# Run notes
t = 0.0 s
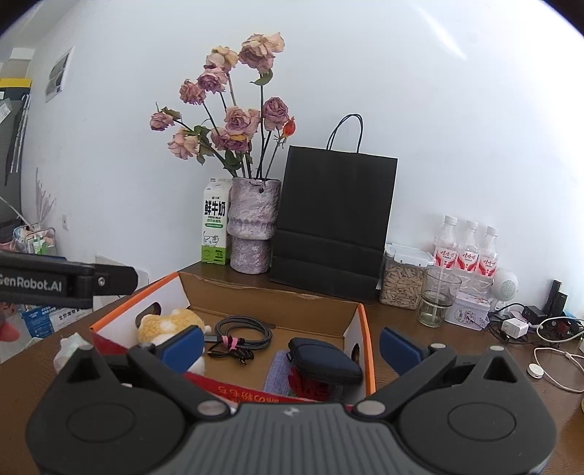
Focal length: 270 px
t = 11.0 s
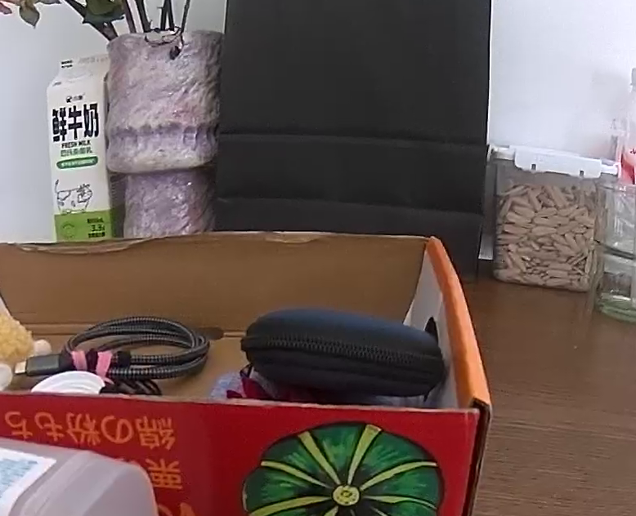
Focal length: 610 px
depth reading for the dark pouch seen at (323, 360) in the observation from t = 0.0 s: 278 mm.
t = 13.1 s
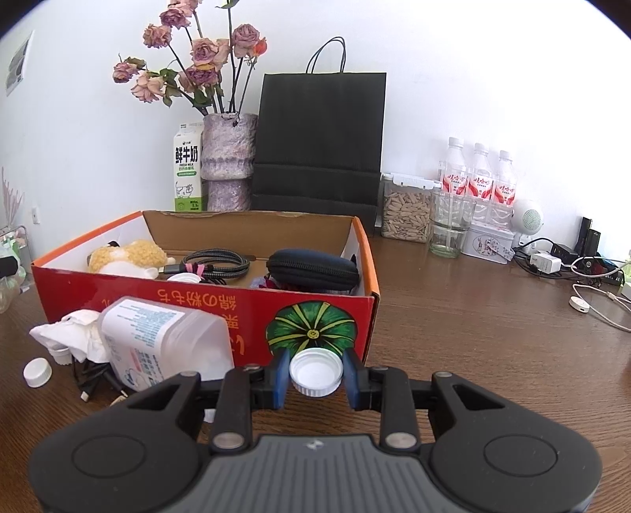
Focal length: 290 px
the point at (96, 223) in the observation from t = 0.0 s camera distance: 1052 mm.
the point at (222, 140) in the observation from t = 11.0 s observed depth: 598 mm.
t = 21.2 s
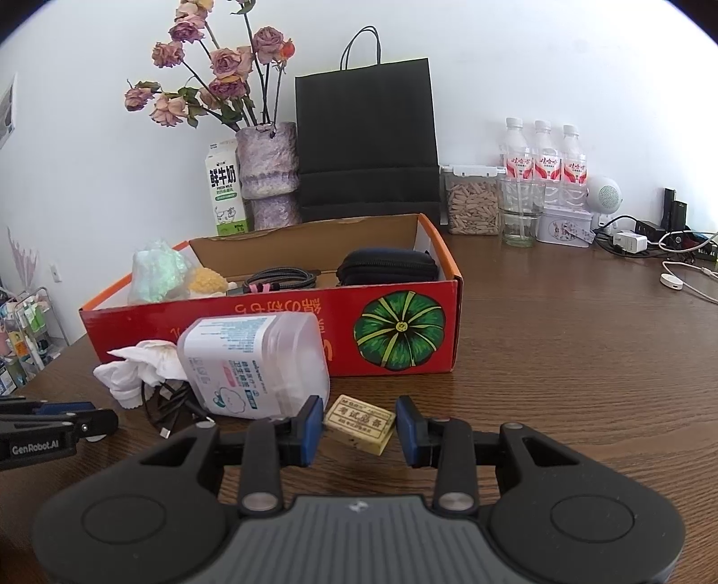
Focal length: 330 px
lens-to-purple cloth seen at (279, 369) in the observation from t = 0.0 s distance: 357 mm.
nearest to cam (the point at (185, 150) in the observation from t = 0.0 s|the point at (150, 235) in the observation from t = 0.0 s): The point at (185, 150) in the observation from t = 0.0 s.
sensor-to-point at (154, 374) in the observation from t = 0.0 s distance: 67 mm.
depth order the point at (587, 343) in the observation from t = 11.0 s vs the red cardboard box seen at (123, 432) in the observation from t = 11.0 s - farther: The point at (587, 343) in the observation from t = 11.0 s.
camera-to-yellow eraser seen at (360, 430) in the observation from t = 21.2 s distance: 130 mm.
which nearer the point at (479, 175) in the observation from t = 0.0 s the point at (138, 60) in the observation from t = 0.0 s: The point at (479, 175) in the observation from t = 0.0 s.
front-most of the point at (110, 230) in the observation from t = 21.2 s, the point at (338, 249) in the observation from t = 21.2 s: The point at (338, 249) in the observation from t = 21.2 s.
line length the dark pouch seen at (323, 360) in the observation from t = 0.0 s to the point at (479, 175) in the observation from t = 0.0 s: 616 mm.
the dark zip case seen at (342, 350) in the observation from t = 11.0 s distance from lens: 210 mm.
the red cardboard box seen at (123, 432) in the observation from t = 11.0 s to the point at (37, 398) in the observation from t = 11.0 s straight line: 31 mm.
